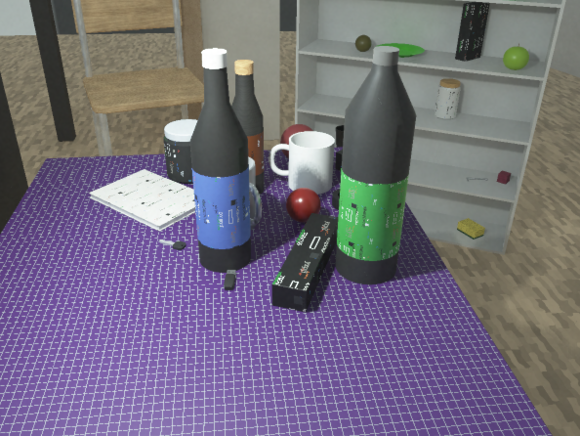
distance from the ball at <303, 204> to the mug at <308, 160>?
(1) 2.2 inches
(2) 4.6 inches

2

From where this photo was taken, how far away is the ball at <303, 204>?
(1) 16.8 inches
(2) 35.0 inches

2

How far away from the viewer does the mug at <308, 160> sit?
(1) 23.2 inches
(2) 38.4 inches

2

